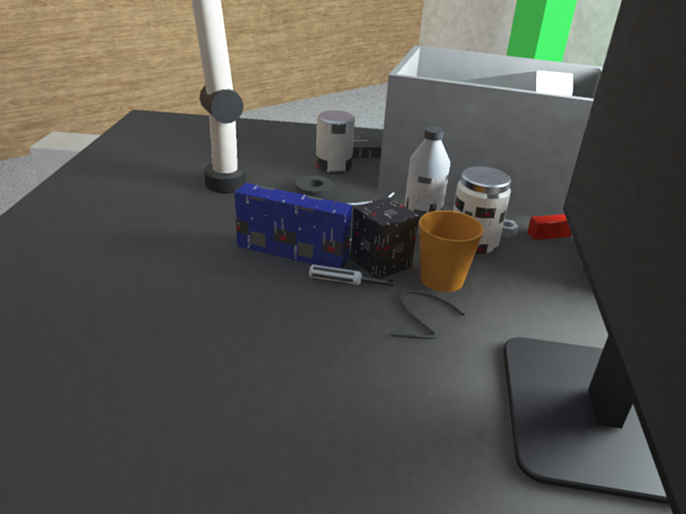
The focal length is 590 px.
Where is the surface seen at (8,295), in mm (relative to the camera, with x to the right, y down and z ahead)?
(-447, 52, 784)

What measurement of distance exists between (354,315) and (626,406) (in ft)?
1.115

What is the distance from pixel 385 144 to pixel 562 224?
340 millimetres

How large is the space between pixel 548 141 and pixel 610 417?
0.524 m

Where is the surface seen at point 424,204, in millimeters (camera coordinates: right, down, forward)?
(133, -86, 961)

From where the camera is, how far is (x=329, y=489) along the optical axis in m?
0.556

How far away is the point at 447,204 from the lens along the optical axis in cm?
109.2

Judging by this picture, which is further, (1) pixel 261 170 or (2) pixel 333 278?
(1) pixel 261 170

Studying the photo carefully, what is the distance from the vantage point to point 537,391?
67.0 centimetres

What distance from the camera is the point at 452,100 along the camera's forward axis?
1004 mm

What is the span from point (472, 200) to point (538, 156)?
0.201 m

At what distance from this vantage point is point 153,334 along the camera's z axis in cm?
73.3

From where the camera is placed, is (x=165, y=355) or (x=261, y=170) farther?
(x=261, y=170)

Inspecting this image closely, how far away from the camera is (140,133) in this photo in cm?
131.6

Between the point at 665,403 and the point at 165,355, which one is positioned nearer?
the point at 665,403

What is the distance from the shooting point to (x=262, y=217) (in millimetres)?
878

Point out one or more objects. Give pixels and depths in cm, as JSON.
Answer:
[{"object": "jar", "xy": [484, 202], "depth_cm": 88.9}, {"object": "block", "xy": [549, 227], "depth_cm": 98.5}, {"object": "monitor", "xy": [626, 281], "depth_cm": 57.7}]

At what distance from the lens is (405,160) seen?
108.2 cm
